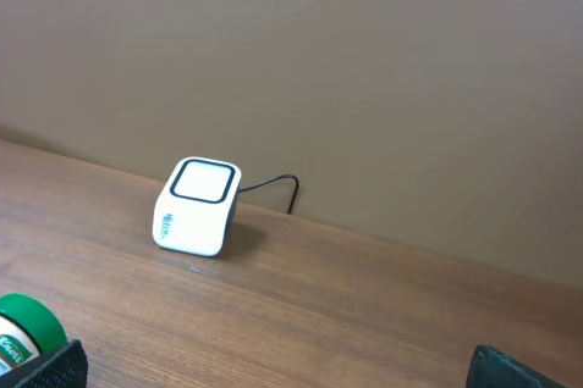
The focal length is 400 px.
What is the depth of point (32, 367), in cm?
7.7
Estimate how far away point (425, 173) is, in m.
0.578
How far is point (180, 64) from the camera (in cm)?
61.5
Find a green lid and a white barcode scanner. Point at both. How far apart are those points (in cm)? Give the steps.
Green lid: pixel (16, 306), depth ≈ 27.3 cm
White barcode scanner: pixel (198, 197), depth ≈ 49.6 cm
Difference in the image plane ≈ 12.1 cm
Depth difference = 49.6 - 27.3 = 22.3 cm
Distance = √(difference in the image plane² + depth difference²) = √(12.1² + 22.3²) = 25.4 cm
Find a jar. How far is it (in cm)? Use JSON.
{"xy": [10, 333], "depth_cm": 25.6}
